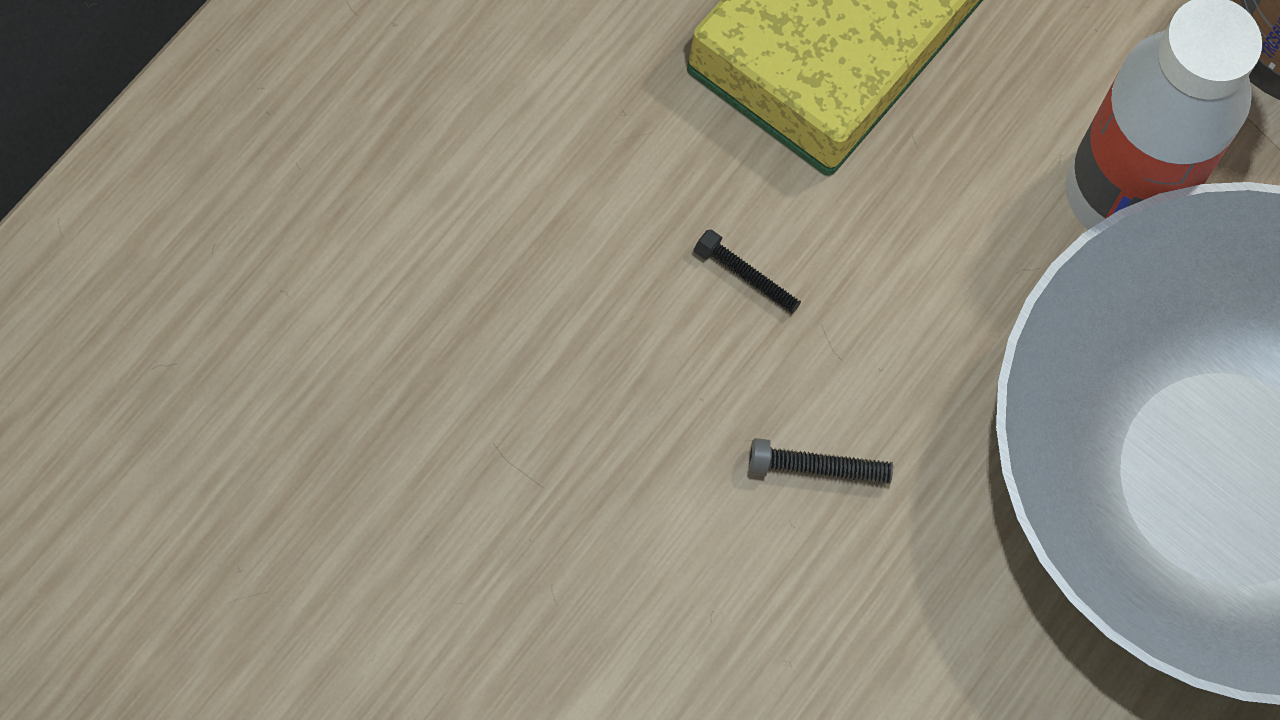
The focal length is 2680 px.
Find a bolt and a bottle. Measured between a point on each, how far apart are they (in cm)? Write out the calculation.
Bolt: pixel (815, 463), depth ≈ 90.2 cm
Bottle: pixel (1167, 111), depth ≈ 86.5 cm
Gap in the image plane ≈ 16.0 cm
Depth gap = 90.2 − 86.5 = 3.7 cm
Total distance = √(gap in the image plane² + depth gap²) = √(16.0² + 3.7²) = 16.4 cm
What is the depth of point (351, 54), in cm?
95.3
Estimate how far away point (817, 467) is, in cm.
90.2
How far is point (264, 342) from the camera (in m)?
0.91
